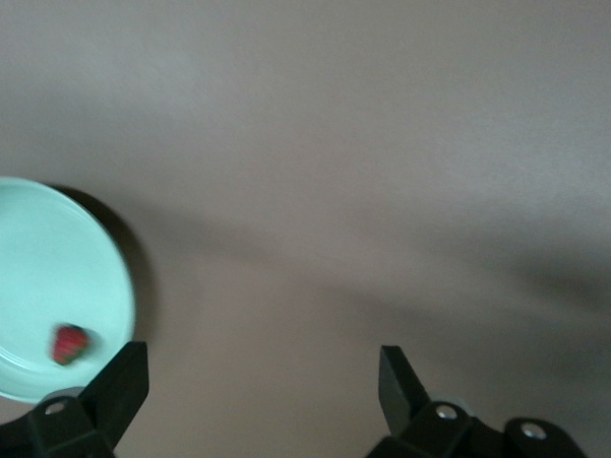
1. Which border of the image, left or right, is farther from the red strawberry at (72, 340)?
right
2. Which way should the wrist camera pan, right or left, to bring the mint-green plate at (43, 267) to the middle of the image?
left
